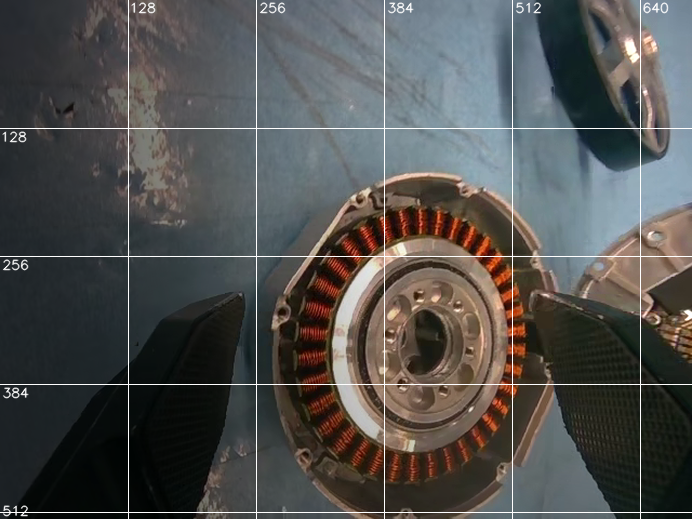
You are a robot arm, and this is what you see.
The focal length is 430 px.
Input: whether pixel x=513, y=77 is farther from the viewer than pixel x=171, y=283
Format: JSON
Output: {"answer": true}
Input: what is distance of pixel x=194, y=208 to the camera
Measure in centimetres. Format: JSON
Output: {"answer_cm": 10.9}
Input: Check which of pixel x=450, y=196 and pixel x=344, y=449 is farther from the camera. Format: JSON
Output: {"answer": "pixel x=450, y=196"}
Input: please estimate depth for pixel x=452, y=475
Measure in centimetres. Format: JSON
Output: {"answer_cm": 12.4}
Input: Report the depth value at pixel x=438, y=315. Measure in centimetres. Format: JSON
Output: {"answer_cm": 12.3}
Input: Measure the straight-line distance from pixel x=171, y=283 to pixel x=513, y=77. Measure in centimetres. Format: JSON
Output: {"answer_cm": 16.3}
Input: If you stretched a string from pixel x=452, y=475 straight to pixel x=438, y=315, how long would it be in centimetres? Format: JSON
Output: {"answer_cm": 4.8}
